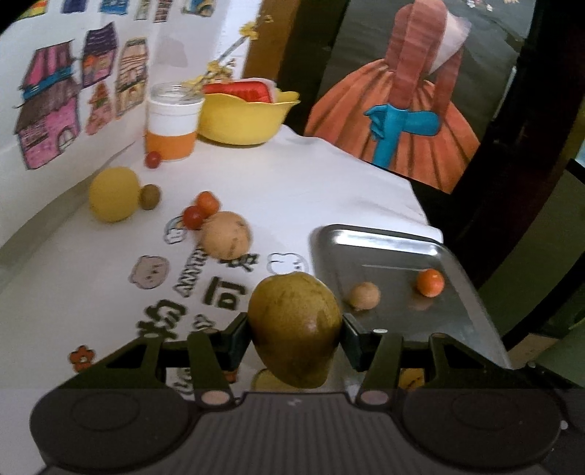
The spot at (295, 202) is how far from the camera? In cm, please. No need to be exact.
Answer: 37 cm
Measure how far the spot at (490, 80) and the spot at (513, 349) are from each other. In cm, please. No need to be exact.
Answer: 88 cm
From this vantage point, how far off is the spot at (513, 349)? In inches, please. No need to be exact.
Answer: 23 in
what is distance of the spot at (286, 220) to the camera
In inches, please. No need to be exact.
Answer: 13 in
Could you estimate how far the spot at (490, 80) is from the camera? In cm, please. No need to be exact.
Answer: 59 cm
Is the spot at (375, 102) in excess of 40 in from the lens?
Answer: no
